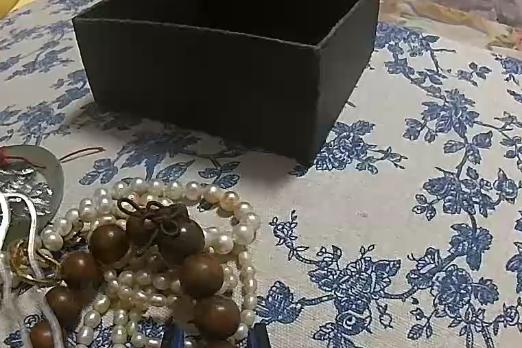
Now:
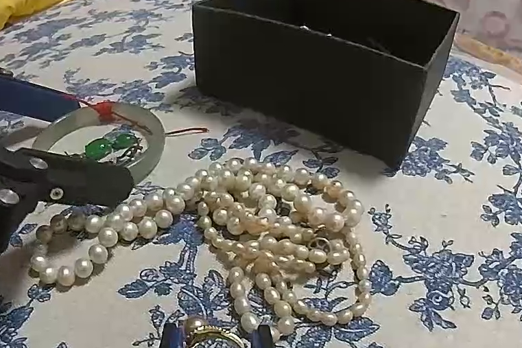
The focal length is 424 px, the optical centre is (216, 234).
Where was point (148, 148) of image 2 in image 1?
[45, 181]
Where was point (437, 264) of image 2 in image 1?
[353, 277]
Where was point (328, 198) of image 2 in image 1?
[223, 212]
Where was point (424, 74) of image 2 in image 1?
[318, 55]
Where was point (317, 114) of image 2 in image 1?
[213, 116]
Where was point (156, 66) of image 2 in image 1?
[62, 83]
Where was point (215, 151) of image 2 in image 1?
[107, 173]
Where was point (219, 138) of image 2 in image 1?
[112, 157]
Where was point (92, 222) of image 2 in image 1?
out of view
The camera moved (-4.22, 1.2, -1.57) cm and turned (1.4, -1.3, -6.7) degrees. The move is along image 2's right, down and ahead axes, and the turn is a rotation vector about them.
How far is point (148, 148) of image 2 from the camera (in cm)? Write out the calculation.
Match in image 1: (45, 181)
Lens distortion: too large to triangulate
Depth: about 19.9 cm
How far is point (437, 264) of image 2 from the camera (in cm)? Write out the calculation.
Match in image 1: (353, 277)
Lens distortion: too large to triangulate
Depth: about 15.7 cm
